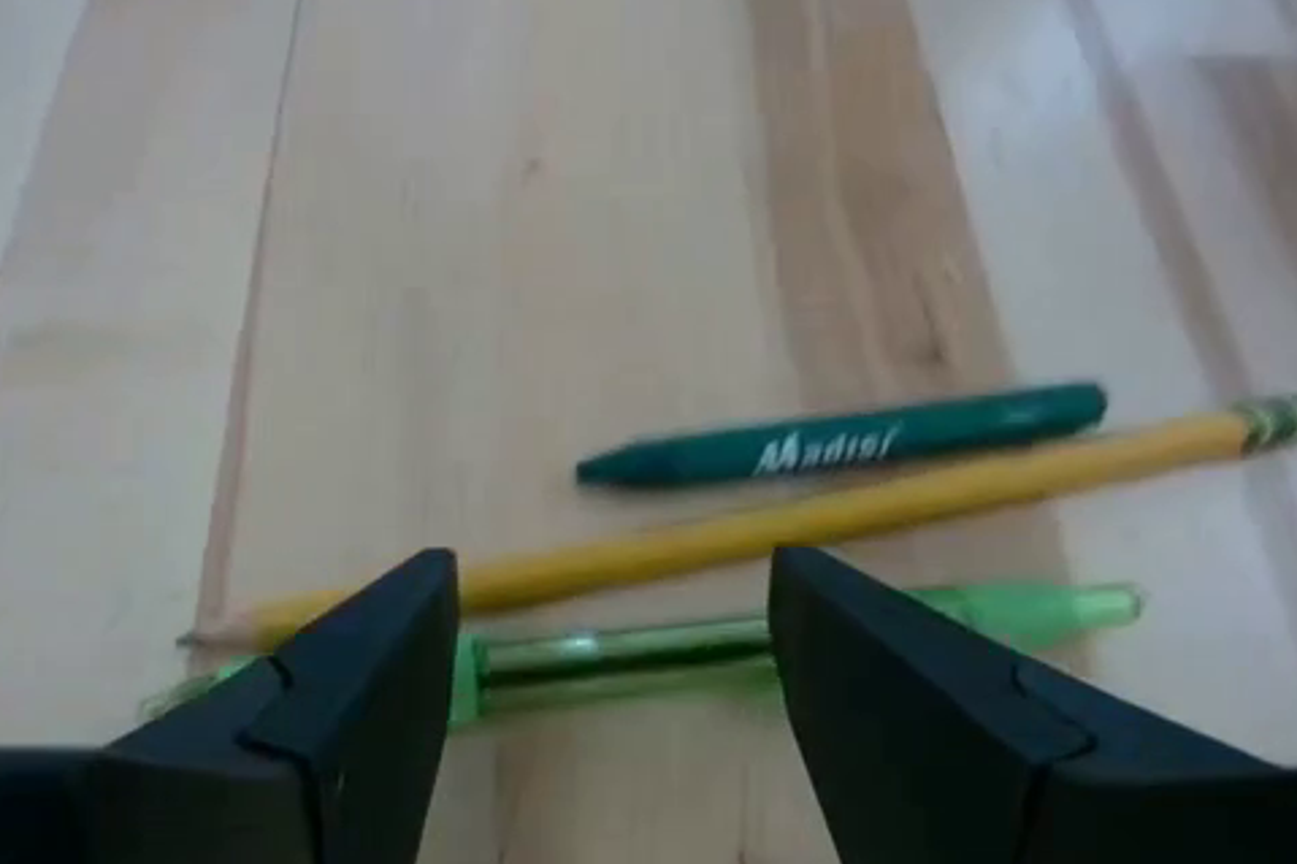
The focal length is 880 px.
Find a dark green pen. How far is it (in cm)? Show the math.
Location: (843, 440)
Opposite edges: (578, 477), (1107, 406)
Apparent span = √((1107 − 578)² + (477 − 406)²) = 534 px
Actual span ≈ 9.0 cm
Distance from the camera = focal length × actual span ÷ apparent span = 880 × 9.0 ÷ 534 = 14.8 cm
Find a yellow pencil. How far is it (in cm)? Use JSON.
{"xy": [805, 515], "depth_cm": 13.7}
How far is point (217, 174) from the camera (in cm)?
16.5
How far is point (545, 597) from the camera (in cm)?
13.1
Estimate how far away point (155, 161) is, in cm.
16.6
